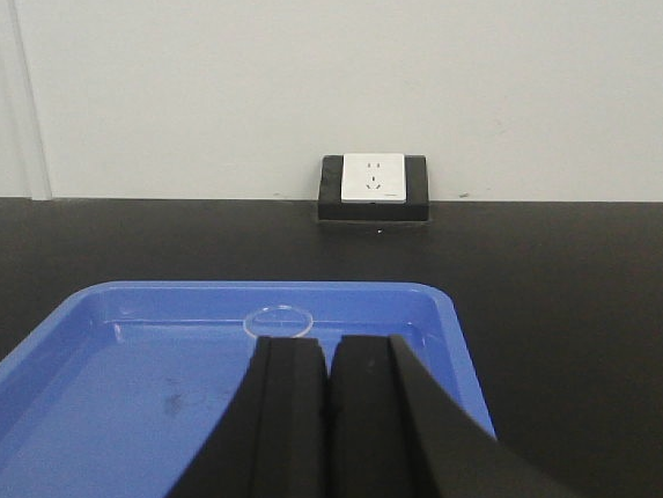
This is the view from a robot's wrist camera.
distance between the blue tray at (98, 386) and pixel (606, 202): 65.6 centimetres.
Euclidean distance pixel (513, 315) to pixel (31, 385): 38.3 centimetres.
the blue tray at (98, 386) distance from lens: 42.6 centimetres.
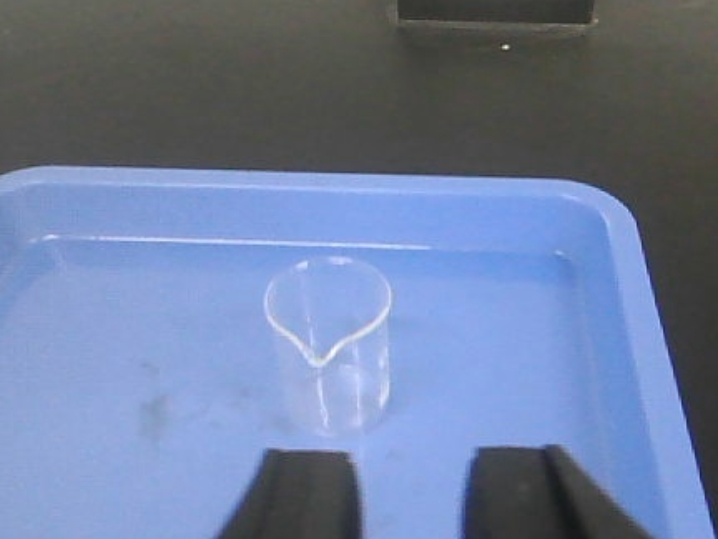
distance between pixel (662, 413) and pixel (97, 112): 38.4 centimetres.
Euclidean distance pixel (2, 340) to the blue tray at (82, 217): 7.8 centimetres.
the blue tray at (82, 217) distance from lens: 43.1 centimetres.
